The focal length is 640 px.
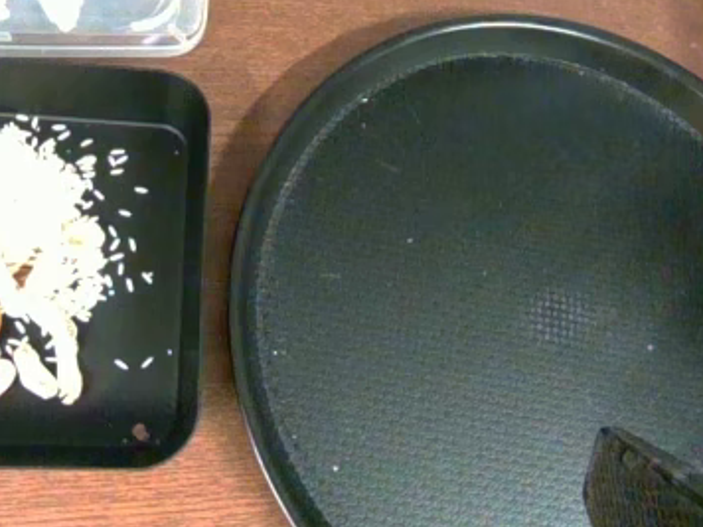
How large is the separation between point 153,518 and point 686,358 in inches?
11.98

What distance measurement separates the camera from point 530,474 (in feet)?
1.14

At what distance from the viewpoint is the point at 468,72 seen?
399 millimetres

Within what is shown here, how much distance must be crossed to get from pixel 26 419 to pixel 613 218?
0.34 metres

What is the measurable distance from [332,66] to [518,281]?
165 mm

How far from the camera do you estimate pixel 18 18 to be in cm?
32.2

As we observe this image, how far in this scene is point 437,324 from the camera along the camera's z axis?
35.4cm

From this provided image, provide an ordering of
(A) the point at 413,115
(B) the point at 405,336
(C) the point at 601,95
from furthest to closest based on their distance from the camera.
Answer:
(C) the point at 601,95 > (A) the point at 413,115 > (B) the point at 405,336

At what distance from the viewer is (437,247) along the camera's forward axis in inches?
14.38

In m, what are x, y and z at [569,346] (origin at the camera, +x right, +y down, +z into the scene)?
(0.119, 0.045, 0.371)

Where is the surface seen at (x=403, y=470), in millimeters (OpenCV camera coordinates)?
(25, 104, 330)

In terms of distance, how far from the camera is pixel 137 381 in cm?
30.5

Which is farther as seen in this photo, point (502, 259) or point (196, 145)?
point (502, 259)

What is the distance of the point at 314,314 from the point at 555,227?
6.07 inches

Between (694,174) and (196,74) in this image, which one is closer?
(196,74)

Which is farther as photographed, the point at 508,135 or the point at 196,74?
the point at 508,135

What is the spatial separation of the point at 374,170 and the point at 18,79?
195mm

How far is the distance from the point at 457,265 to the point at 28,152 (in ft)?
0.78

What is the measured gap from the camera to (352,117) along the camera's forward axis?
14.58 inches

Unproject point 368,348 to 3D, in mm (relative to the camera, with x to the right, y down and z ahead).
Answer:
(8, 44, 341)

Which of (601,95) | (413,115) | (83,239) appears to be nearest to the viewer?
(83,239)

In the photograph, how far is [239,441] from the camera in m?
0.32

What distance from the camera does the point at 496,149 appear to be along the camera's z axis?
0.39 m
